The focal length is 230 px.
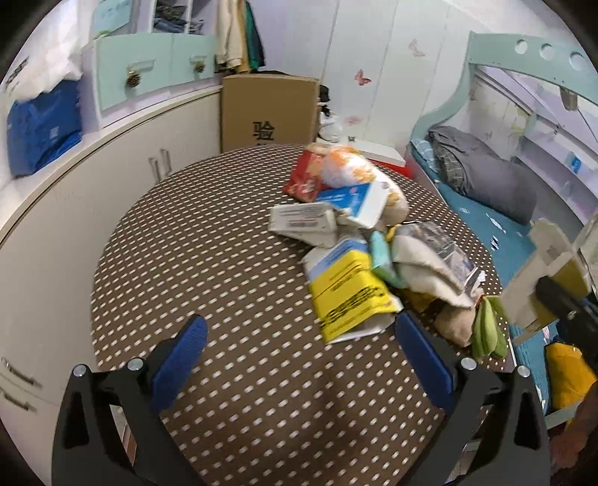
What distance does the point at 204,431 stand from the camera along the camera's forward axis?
0.372ft

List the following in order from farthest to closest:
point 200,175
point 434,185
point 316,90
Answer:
1. point 434,185
2. point 316,90
3. point 200,175

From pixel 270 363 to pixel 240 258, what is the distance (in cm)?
11.1

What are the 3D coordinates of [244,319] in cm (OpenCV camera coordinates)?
(-4.8, 5.8, 18.5)

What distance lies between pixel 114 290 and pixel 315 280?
0.209 metres

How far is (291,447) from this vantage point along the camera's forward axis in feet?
0.380

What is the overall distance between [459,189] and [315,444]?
4.671 feet

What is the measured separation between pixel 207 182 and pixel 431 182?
4.395 ft

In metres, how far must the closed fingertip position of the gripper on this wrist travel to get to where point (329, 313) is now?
0.063

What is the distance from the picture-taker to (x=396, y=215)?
247 millimetres

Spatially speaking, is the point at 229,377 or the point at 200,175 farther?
the point at 200,175

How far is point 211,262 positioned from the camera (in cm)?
22.3

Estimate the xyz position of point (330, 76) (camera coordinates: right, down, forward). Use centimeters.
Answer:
(20.8, -122.2, 127.3)

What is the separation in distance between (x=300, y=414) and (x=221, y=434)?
2.34 inches

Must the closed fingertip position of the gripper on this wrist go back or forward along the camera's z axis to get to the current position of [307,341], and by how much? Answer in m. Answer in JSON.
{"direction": "forward", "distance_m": 0.047}

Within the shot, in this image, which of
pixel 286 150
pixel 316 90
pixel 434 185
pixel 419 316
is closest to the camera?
pixel 419 316

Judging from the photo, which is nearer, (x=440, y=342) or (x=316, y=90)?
(x=440, y=342)

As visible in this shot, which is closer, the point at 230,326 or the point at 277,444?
the point at 277,444

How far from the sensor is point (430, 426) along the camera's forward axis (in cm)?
12.5

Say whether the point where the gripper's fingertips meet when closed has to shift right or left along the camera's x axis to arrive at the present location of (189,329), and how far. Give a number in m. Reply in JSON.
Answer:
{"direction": "left", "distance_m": 0.052}

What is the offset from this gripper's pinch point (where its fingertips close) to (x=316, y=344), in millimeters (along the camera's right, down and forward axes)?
(13, 42, 47)

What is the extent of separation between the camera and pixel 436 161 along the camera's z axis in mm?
1270

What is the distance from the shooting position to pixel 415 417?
0.133m

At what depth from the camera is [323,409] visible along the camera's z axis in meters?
0.139

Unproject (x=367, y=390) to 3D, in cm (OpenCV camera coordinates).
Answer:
(5.3, 11.0, 15.2)

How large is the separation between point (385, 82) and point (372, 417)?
1.819 metres

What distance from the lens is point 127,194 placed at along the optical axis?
0.492 m
